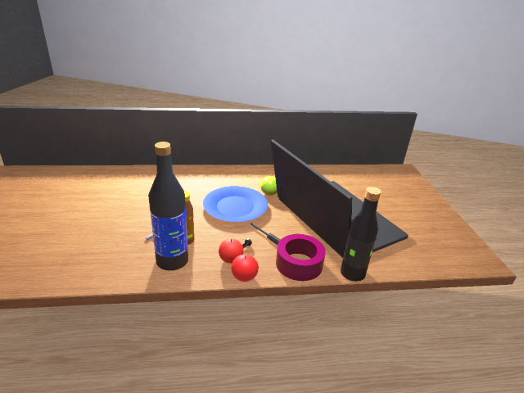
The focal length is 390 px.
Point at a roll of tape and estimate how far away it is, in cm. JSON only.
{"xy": [300, 266], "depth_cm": 87.3}
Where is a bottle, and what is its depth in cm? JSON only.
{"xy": [168, 214], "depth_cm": 81.5}
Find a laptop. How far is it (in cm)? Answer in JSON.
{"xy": [323, 202], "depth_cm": 93.8}
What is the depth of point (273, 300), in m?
1.76
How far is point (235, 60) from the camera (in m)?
3.73
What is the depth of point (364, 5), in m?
3.21
